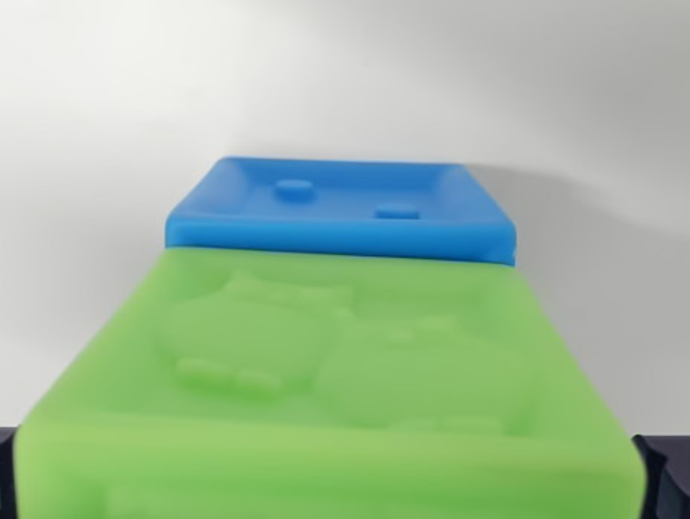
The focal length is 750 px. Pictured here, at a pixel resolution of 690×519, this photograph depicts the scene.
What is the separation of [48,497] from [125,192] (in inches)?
4.12

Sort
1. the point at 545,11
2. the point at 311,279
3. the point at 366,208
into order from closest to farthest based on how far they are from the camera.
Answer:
the point at 311,279 → the point at 366,208 → the point at 545,11

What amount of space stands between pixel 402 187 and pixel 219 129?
0.042m

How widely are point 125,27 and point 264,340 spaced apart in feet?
0.316

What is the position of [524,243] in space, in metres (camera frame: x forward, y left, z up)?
(0.165, -0.040, 0.003)

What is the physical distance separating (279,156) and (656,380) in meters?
0.100

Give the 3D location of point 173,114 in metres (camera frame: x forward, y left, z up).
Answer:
(0.158, 0.036, 0.031)

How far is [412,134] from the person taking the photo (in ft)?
0.521

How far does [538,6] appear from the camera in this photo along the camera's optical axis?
151 mm

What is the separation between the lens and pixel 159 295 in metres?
0.093

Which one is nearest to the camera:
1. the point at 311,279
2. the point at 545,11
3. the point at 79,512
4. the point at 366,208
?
the point at 79,512

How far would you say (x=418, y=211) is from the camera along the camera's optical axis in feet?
0.387

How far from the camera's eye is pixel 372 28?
0.501 feet

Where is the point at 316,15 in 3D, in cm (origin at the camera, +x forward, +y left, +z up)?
(15.2, 0.6, 4.9)

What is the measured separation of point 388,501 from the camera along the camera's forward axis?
69 millimetres

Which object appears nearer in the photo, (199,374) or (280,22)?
(199,374)

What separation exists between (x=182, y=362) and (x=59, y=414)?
1.4 cm

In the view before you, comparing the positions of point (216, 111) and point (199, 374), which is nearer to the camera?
point (199, 374)

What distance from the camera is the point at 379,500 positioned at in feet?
0.226

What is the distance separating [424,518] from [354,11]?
0.111 metres

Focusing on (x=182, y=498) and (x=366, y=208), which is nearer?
(x=182, y=498)

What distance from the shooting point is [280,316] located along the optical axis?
0.290 ft

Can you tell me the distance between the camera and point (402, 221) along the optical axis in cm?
11.4
